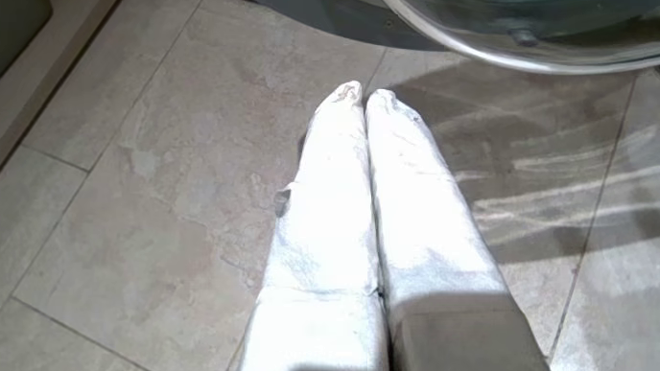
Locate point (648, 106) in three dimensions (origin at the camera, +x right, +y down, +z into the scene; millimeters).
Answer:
(413, -103, 817)

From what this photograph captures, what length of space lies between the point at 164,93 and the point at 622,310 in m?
0.70

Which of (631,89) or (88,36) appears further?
(88,36)

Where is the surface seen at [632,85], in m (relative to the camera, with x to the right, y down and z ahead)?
(0.402, -0.134, 0.834)

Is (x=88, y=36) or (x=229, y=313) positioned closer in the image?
(x=229, y=313)

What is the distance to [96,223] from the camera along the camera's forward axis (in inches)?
35.35

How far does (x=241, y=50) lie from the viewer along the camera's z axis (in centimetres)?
98.5

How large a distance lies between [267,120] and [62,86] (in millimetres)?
378

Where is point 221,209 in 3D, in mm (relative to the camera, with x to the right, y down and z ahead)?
(-152, 31, 869)

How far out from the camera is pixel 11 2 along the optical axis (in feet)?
3.12

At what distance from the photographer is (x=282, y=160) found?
2.895ft

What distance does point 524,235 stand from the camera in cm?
77.7

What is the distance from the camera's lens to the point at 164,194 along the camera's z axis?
0.90 metres

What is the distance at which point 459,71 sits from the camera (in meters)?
0.90

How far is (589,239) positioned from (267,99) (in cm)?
48.1

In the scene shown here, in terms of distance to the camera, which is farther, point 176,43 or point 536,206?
point 176,43

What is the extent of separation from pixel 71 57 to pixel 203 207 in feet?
1.27

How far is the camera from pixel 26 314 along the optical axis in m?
0.86

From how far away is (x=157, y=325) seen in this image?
0.82m

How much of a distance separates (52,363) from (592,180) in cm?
73.5

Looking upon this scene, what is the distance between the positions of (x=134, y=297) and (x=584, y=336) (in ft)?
1.84
